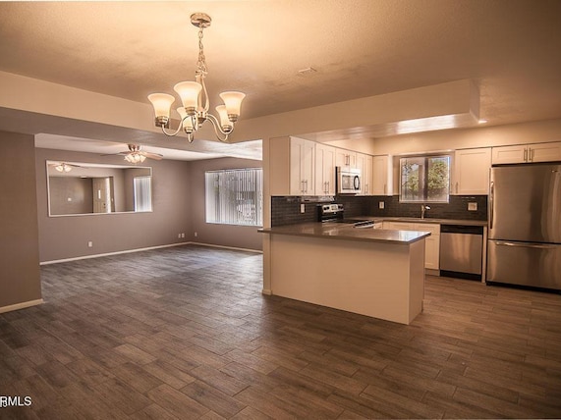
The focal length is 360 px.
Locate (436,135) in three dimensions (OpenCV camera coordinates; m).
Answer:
(2.63, -1.25, 6.06)

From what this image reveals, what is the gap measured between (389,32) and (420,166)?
15.1 feet

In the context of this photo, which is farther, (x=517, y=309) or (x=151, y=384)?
(x=517, y=309)

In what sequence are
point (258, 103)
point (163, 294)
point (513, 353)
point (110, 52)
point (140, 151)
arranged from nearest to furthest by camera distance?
1. point (110, 52)
2. point (513, 353)
3. point (258, 103)
4. point (163, 294)
5. point (140, 151)

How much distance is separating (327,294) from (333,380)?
1.70 meters

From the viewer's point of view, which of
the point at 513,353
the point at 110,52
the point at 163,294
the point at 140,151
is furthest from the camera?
the point at 140,151

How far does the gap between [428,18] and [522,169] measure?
378cm

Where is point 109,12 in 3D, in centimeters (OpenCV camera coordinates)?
(-103, -119, 213)

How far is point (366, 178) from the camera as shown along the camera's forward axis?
6.66 m

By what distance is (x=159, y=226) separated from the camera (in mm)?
9239

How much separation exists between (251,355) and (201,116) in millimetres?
2072

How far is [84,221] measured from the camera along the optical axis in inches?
302

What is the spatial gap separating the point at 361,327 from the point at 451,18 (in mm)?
2861

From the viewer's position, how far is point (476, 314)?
4.11 m

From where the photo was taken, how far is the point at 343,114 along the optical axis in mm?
4110

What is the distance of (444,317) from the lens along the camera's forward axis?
402 cm

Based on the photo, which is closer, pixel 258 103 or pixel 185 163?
pixel 258 103

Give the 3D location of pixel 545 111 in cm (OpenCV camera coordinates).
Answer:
(340, -127, 465)

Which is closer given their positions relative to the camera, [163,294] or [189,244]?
[163,294]

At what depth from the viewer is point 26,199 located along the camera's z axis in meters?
4.52

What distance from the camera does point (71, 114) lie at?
11.3 feet

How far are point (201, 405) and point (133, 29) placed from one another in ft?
8.48

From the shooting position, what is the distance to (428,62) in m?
2.94
